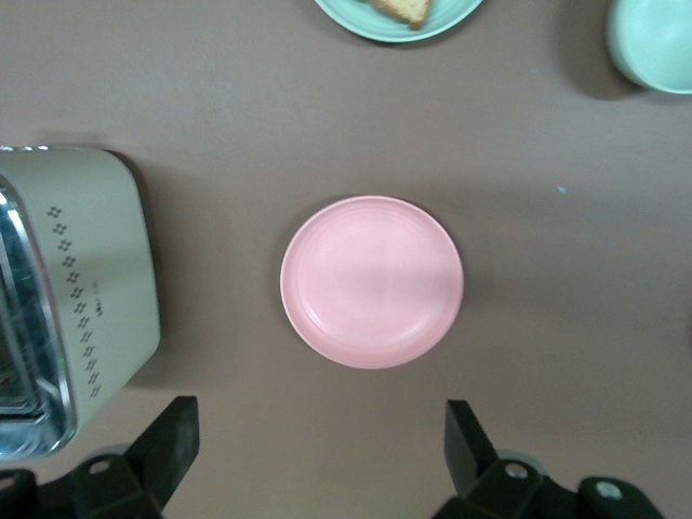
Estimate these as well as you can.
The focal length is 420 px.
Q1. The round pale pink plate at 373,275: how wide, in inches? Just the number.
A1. 8.0

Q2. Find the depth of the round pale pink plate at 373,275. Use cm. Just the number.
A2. 47.9

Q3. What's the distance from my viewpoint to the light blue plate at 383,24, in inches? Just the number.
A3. 15.7

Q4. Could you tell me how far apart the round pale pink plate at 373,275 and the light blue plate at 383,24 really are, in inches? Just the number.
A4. 10.0

